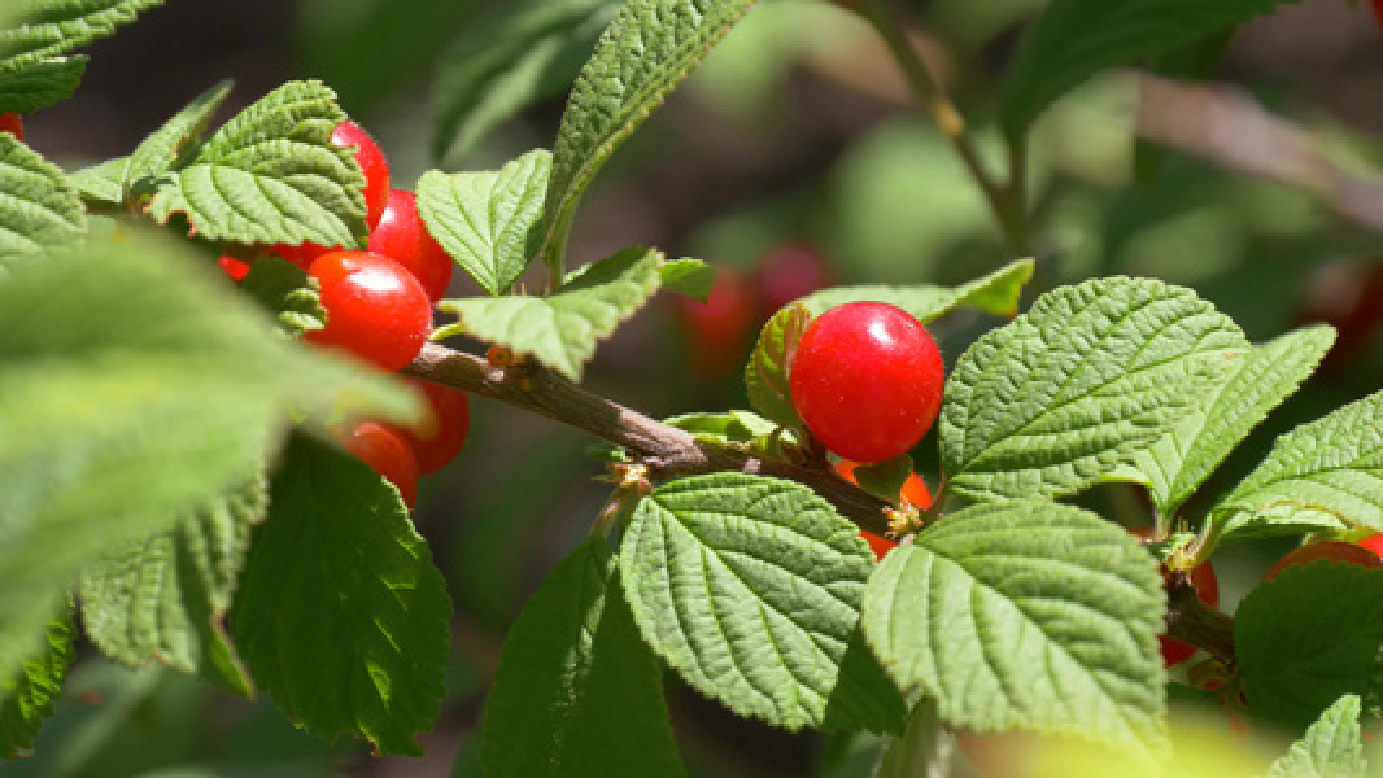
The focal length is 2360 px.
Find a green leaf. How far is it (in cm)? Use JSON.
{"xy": [343, 605], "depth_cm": 18.0}
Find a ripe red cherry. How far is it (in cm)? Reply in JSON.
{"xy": [867, 379], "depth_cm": 17.9}
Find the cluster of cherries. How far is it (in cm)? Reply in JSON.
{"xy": [382, 317], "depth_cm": 17.6}
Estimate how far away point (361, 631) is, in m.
0.180
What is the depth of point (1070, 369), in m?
0.181
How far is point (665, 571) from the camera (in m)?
0.176
